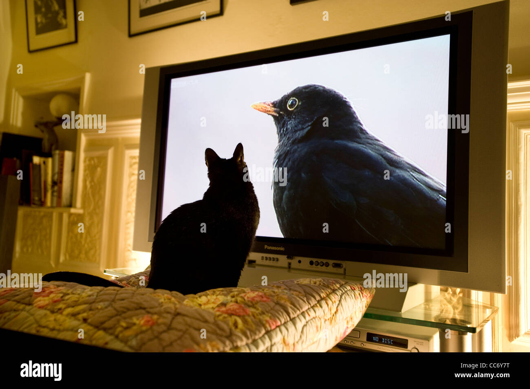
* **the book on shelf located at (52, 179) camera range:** 2.2 meters
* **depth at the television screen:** 1.3 meters
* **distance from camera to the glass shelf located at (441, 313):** 1.1 meters
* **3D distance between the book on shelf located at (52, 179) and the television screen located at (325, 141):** 1.4 meters
